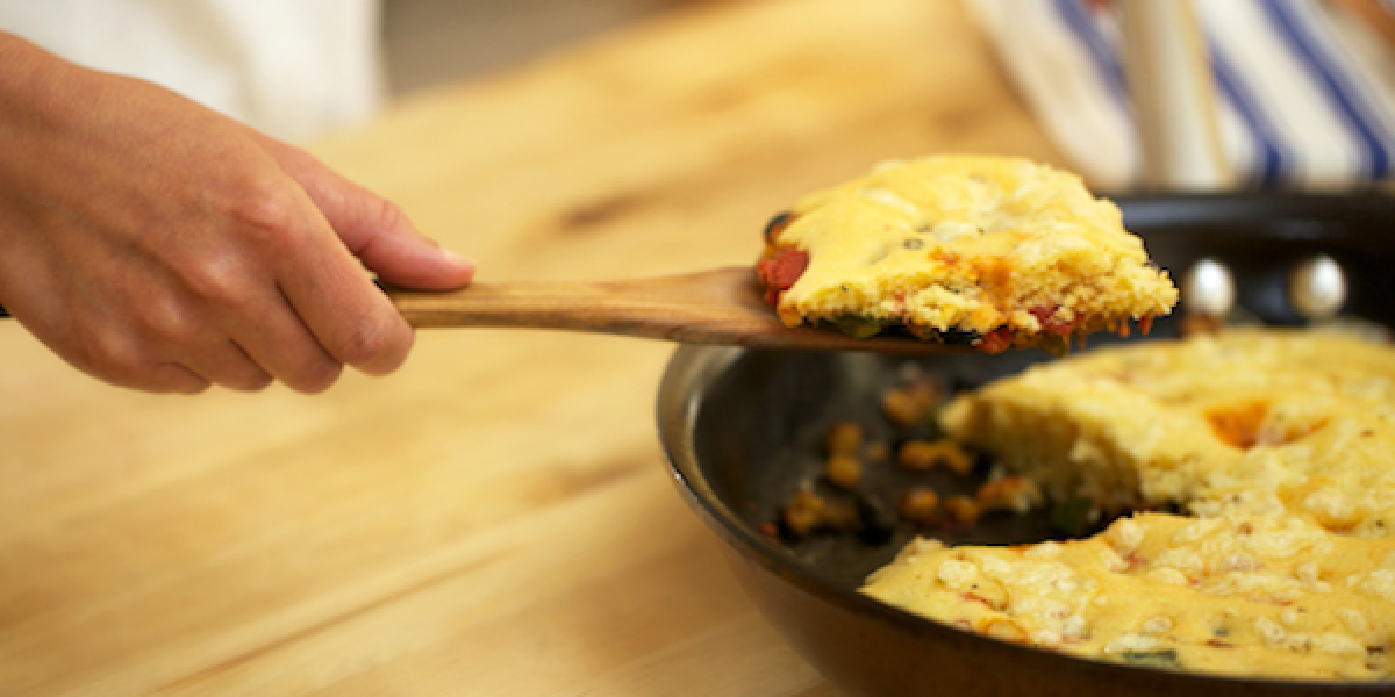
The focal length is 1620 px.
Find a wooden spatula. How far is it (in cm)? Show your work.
Location: (647, 314)
Opposite edges: (387, 291), (968, 347)
Span in the image = √((968 − 387)² + (347 − 291)²) = 584 px
Physical span ≈ 16.8 cm
Depth = focal length × physical span / span in the image = 1620 × 16.8 / 584 = 46.6 cm
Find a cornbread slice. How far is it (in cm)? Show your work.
Location: (963, 254)
Opposite edges: (768, 249), (1168, 277)
Span in the image = √((1168 − 768)² + (277 − 249)²) = 401 px
Physical span ≈ 11.0 cm
Depth = focal length × physical span / span in the image = 1620 × 11.0 / 401 = 44.4 cm
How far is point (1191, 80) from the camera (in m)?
0.636
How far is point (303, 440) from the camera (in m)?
0.589
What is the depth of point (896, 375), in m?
0.586
